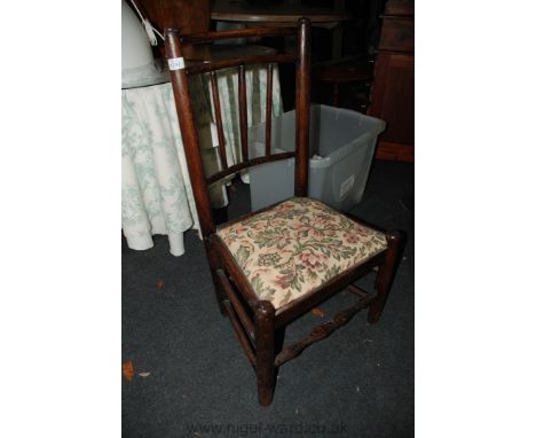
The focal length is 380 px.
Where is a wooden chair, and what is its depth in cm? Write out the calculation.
Pixel: (283, 232)
Endpoints: (221, 32), (310, 342)
Span in the image = sqrt((310 - 221)^2 + (342 - 32)^2) = 323 px
Real span ≈ 85.8 cm
Distance from the camera = focal length * real span / span in the image = 380 * 85.8 / 323 = 100.9 cm
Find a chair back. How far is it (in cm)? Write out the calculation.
Pixel: (241, 64)
Endpoints: (206, 236), (254, 28)
Span in the image = sqrt((254 - 206)^2 + (236 - 28)^2) = 213 px
Real span ≈ 56.9 cm
Distance from the camera = focal length * real span / span in the image = 380 * 56.9 / 213 = 101.5 cm
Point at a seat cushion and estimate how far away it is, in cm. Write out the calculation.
Pixel: (298, 248)
Endpoints: (233, 255), (385, 239)
Span in the image = sqrt((385 - 233)^2 + (255 - 239)^2) = 153 px
Real span ≈ 40.8 cm
Distance from the camera = focal length * real span / span in the image = 380 * 40.8 / 153 = 101.3 cm
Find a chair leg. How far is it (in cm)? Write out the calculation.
Pixel: (265, 351)
Endpoints: (265, 300), (266, 405)
Span in the image = sqrt((266 - 265)^2 + (405 - 300)^2) = 105 px
Real span ≈ 25.0 cm
Distance from the camera = focal length * real span / span in the image = 380 * 25.0 / 105 = 90.5 cm
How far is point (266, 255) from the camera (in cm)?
98.4
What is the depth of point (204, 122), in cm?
149.2
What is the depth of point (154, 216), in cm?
150.4
